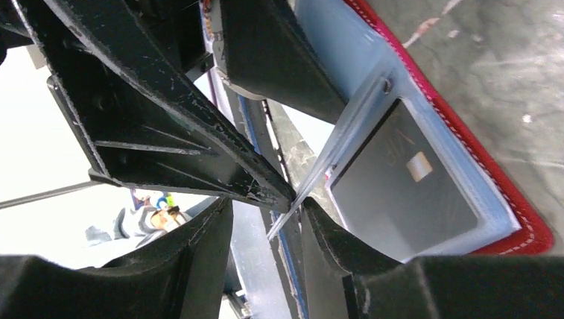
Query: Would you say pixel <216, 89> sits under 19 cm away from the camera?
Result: No
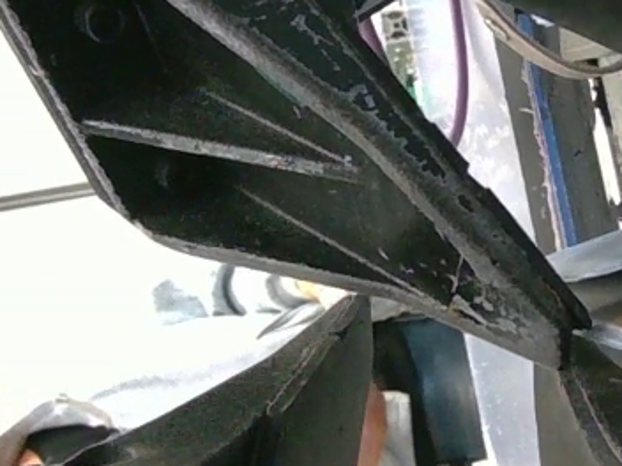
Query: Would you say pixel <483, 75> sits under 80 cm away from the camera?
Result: Yes
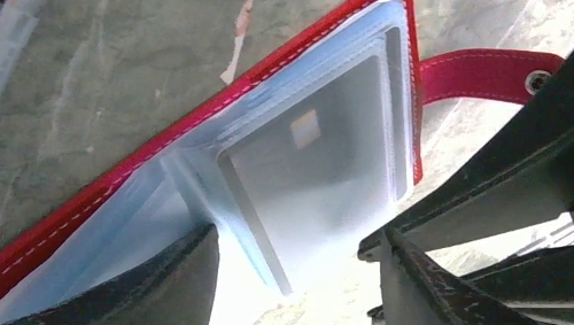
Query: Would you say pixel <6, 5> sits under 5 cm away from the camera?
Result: No
